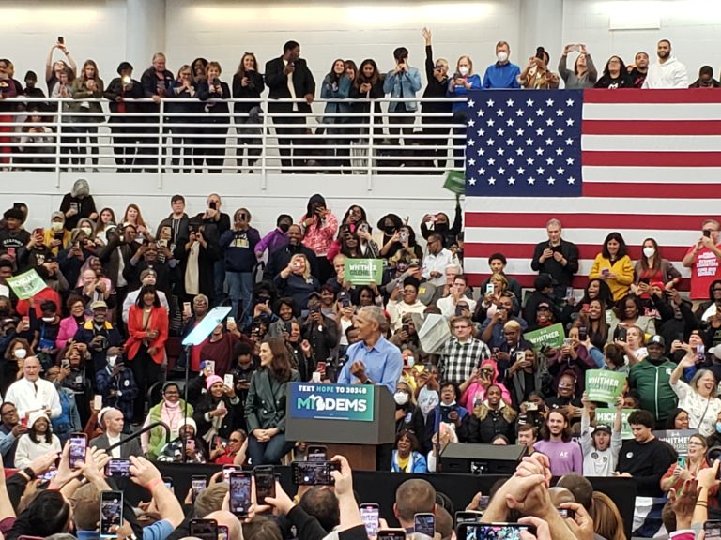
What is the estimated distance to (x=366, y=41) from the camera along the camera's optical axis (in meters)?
24.3

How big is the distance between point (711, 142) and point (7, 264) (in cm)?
796

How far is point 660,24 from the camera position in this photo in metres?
22.9

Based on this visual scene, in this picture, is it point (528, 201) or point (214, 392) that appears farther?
point (528, 201)

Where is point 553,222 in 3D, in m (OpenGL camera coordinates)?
(2.14, 0.53, -18.00)

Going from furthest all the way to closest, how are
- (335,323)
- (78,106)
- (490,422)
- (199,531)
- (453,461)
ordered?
(78,106) → (335,323) → (490,422) → (453,461) → (199,531)

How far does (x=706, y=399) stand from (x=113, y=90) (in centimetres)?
1010

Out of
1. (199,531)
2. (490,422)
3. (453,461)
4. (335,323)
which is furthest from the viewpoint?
(335,323)

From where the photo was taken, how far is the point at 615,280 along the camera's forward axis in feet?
57.4

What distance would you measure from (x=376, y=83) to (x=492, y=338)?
5.39m

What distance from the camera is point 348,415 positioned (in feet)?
35.5

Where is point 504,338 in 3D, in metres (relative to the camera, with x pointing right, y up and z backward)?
(1.40, -0.67, -15.77)

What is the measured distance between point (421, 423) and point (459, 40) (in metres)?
11.1

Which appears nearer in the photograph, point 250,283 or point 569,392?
point 569,392

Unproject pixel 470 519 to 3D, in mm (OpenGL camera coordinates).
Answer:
(386, -875, -5668)

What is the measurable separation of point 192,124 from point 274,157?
4.61ft

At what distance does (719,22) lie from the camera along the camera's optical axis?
74.9ft

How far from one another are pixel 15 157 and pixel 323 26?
5.26 m

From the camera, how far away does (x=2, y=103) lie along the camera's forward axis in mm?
21547

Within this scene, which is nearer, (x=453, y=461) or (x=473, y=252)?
(x=453, y=461)

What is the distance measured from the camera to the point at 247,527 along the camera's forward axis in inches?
256

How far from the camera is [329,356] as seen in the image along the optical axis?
16312mm

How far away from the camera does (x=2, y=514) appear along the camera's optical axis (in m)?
6.80
